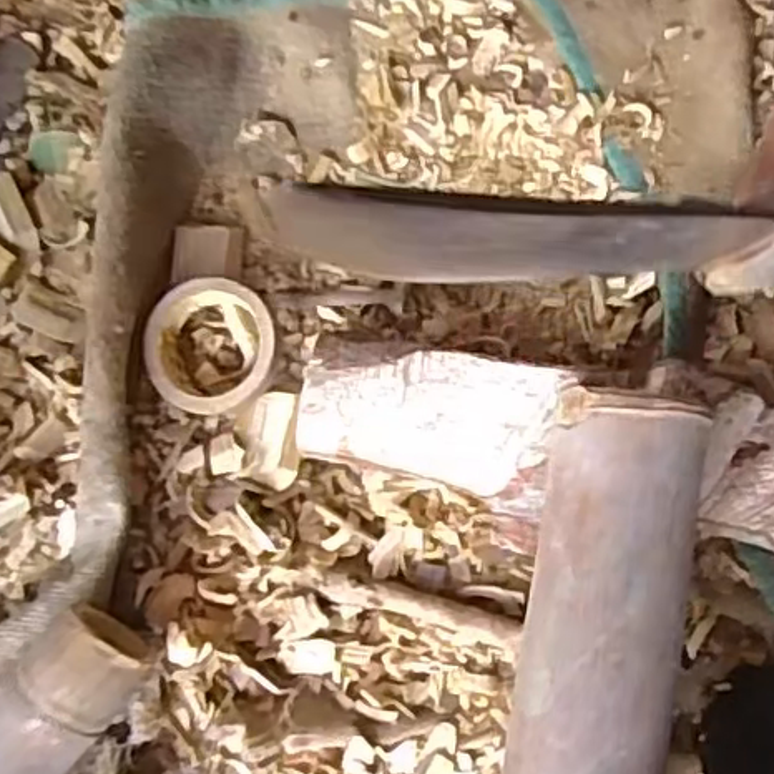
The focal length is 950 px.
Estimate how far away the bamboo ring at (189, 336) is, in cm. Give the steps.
Endpoints: (210, 277), (210, 419)
Physical size ≈ 7.9 cm
Size in pixels = 419 − 277 = 142 px
Distance = focal length × physical size ÷ size in pixels = 950 × 7.9 ÷ 142 = 52.9 cm
